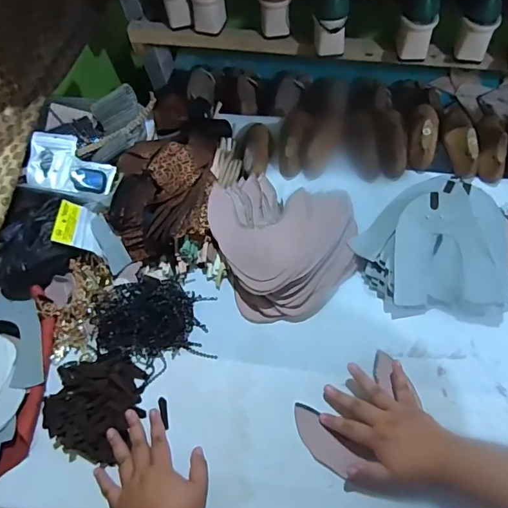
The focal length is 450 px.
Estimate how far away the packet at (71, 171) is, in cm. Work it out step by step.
Opposite edges: (28, 156), (113, 179)
Actual span ≈ 14.7 cm
Span in the image = √((113 − 28)² + (179 − 156)²) = 88 px
Distance = focal length × actual span / span in the image = 450 × 14.7 / 88 = 75.2 cm
